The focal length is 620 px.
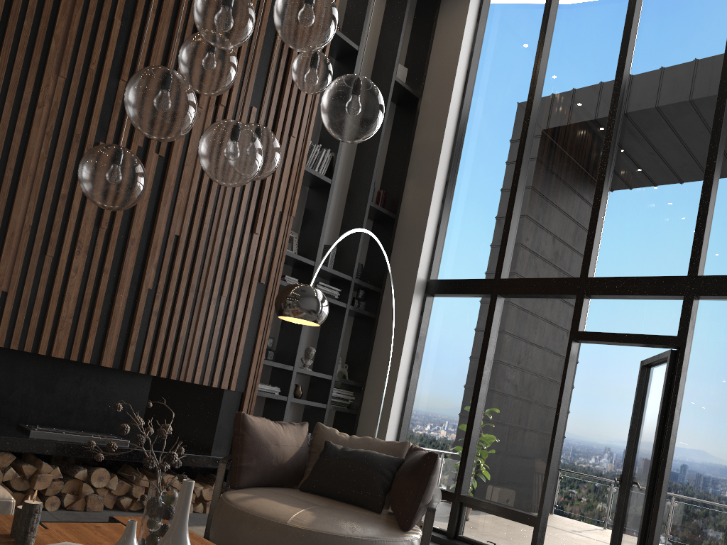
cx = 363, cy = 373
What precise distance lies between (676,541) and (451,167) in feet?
13.7

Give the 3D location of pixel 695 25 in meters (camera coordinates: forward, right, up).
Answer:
(5.09, 2.72, 2.86)

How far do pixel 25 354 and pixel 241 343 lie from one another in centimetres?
160

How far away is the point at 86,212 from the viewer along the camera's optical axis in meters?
4.26

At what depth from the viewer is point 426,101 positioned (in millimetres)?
6714

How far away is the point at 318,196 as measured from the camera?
6093mm

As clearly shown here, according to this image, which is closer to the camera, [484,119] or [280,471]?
[280,471]

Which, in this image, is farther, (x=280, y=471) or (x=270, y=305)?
(x=270, y=305)

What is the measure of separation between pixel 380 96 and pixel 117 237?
9.30 feet

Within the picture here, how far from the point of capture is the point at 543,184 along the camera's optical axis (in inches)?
229

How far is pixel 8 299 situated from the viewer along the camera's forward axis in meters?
3.98

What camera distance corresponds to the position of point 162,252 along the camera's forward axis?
185 inches

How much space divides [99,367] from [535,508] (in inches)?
148

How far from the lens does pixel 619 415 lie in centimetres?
2216

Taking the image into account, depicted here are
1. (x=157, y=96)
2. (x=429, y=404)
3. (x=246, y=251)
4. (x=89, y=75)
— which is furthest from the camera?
(x=429, y=404)

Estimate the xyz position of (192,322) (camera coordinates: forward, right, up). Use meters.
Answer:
(4.92, -1.35, 0.40)

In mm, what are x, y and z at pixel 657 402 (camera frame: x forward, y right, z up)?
(4987, 2362, -228)

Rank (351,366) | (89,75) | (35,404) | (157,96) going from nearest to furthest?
(157,96)
(89,75)
(35,404)
(351,366)

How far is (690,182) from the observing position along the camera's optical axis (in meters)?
4.89

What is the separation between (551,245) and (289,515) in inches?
142

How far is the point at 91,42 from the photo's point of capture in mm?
4201

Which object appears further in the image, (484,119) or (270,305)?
(484,119)

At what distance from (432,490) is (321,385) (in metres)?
2.71
